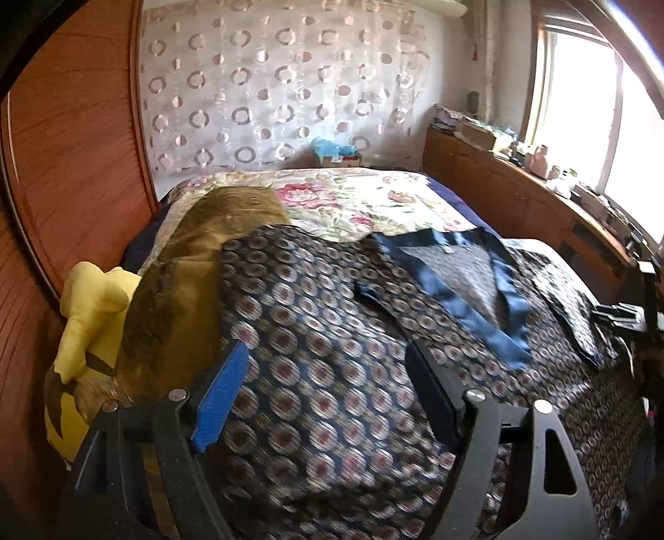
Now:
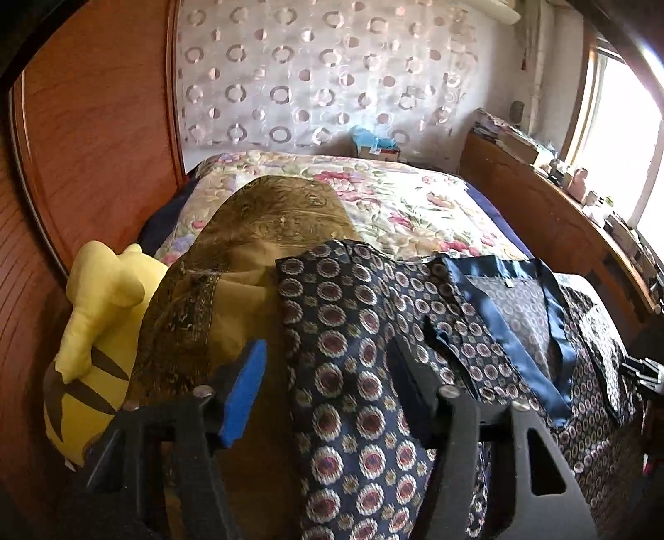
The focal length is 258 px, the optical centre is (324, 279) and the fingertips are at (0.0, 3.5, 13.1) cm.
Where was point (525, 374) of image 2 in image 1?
[467, 324]
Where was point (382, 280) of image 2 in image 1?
[307, 250]
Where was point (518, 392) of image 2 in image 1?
[459, 338]
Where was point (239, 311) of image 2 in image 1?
[193, 278]
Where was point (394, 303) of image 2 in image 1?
[317, 266]
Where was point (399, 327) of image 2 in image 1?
[321, 283]
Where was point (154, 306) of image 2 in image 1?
[134, 300]
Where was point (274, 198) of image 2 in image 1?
[223, 203]
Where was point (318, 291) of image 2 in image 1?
[248, 257]
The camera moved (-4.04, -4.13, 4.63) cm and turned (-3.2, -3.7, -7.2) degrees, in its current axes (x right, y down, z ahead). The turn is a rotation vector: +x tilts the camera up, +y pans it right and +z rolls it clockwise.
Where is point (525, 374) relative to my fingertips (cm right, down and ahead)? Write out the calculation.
Same point in image 1: (467, 324)
Lens distortion: too large to triangulate
Depth by eye ≈ 18.3 cm
Right of the camera ≈ 19.8 cm
Down from the camera ≈ 9.4 cm
Offset = (right, down, depth) − fingertips = (19.8, 9.4, 18.3) − (0.0, 3.5, 13.1) = (19.8, 5.9, 5.2) cm
Between the fingers? no
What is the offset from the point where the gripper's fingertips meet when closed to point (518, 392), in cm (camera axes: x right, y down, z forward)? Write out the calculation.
Same point in image 1: (459, 338)
Lens distortion: too large to triangulate
Depth by eye ≈ 17.1 cm
Right of the camera ≈ 18.0 cm
Down from the camera ≈ 10.5 cm
Offset = (right, down, depth) − fingertips = (18.0, 10.5, 17.1) − (0.0, 3.5, 13.1) = (18.0, 7.0, 4.0) cm
Between the fingers? no
